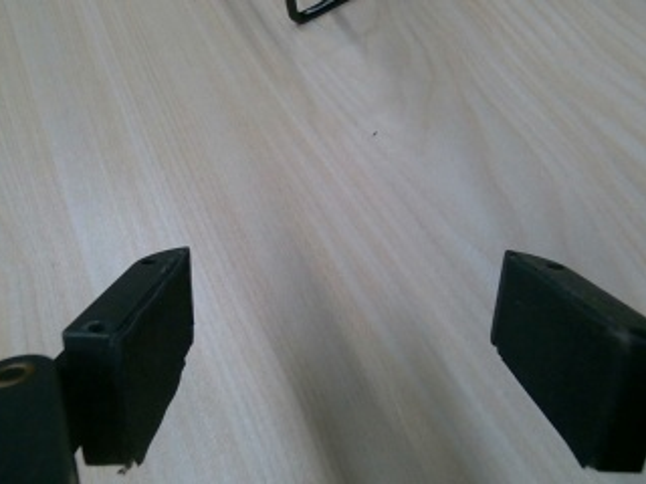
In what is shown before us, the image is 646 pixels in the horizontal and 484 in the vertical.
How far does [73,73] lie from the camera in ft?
0.617

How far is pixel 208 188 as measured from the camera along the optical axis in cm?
16.2

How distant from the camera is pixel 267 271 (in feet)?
0.491

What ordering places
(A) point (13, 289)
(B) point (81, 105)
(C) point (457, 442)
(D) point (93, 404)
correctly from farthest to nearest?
(B) point (81, 105)
(A) point (13, 289)
(C) point (457, 442)
(D) point (93, 404)

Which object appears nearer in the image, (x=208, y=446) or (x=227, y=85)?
(x=208, y=446)

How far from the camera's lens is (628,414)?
6.8 cm

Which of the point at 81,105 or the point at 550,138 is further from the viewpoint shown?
the point at 81,105

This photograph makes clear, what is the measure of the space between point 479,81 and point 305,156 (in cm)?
7.2

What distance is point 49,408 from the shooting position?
5.4 cm

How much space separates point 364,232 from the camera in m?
0.151

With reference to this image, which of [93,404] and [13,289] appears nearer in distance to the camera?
[93,404]

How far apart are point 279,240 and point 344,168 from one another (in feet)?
0.117

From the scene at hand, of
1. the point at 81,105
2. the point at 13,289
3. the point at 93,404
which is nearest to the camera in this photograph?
the point at 93,404

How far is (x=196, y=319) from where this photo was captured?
14.6 centimetres

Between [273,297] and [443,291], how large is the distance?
0.055 meters

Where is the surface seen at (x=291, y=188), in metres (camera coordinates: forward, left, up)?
(0.159, 0.012, 0.019)

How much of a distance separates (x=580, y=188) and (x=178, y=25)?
17.5 centimetres

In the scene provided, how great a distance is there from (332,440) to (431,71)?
0.451 feet

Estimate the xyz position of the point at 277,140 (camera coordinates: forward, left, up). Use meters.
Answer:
(0.167, 0.018, 0.039)

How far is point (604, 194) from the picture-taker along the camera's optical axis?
0.490ft

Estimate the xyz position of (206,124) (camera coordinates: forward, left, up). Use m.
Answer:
(0.172, 0.046, 0.047)

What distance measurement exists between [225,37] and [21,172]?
0.102m

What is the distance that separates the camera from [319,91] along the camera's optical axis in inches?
6.79
